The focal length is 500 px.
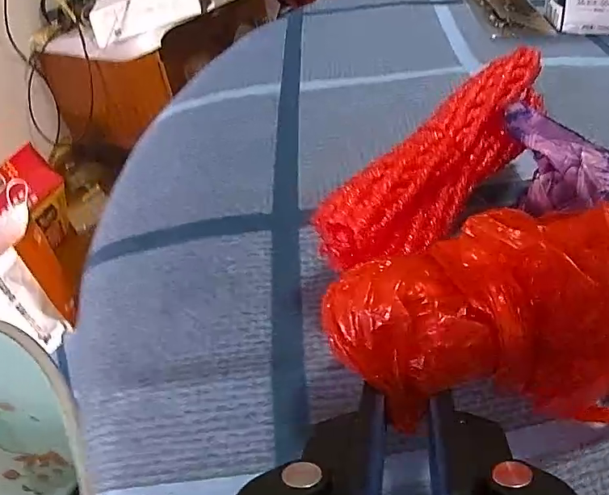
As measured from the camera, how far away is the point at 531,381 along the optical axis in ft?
0.326

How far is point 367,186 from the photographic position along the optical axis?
0.486ft

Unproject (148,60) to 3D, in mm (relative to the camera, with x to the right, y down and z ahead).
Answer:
(-365, -412, 1030)

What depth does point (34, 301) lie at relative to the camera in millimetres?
894

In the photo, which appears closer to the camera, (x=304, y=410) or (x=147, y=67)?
(x=304, y=410)

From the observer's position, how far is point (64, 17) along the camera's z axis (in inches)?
44.89

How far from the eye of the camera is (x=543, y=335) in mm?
94

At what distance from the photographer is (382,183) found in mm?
148

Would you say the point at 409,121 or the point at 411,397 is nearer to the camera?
the point at 411,397

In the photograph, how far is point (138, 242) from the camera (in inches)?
8.02

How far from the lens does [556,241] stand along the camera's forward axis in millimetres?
97

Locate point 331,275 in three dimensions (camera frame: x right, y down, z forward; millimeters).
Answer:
(10, 10, 177)

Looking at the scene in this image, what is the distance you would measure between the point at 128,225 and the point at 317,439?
0.153 m

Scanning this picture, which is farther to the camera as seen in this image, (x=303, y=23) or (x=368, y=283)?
(x=303, y=23)

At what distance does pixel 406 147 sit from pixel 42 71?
137.9 centimetres

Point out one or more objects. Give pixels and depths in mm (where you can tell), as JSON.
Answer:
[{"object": "crumpled red plastic bag", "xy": [510, 292], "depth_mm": 94}, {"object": "red mesh net", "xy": [437, 163]}, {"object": "purple wrapper", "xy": [606, 171], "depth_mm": 146}]

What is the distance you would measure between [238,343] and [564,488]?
0.114 meters

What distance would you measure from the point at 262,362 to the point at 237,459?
33 millimetres
